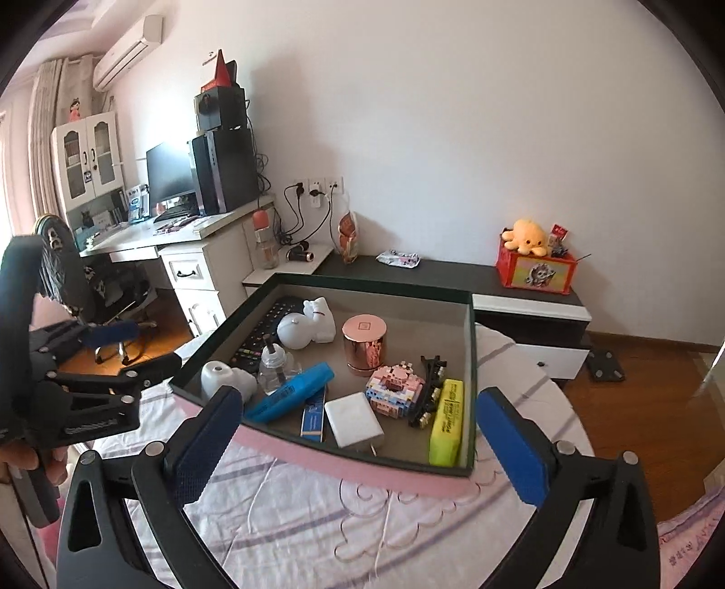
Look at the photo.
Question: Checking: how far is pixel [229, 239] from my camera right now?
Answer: 103.4 cm

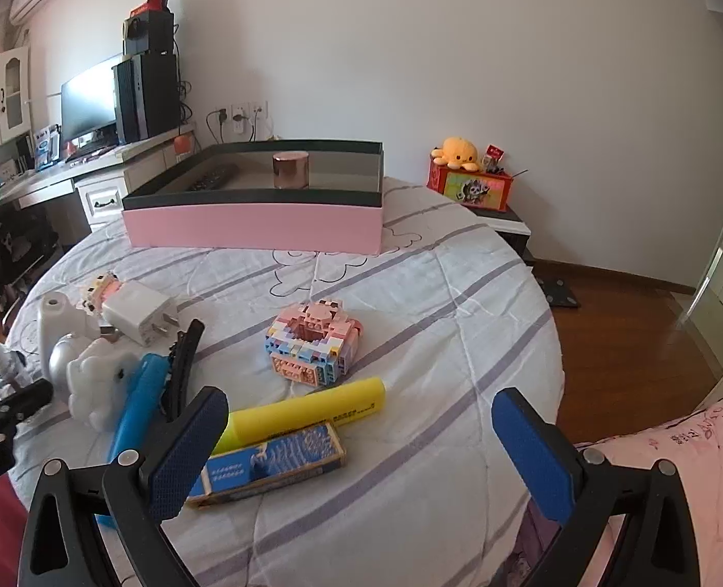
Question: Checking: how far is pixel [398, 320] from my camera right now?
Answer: 21.5 cm

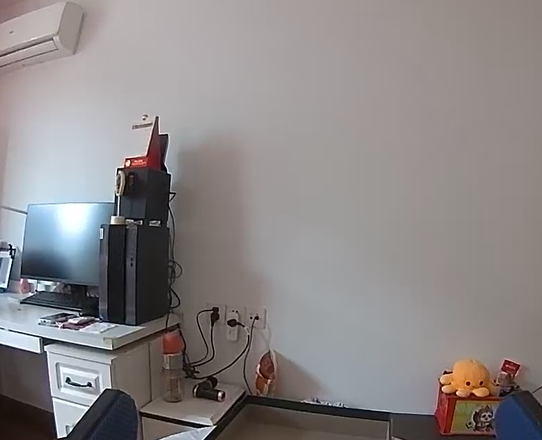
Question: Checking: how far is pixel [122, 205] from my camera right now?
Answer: 158.4 cm

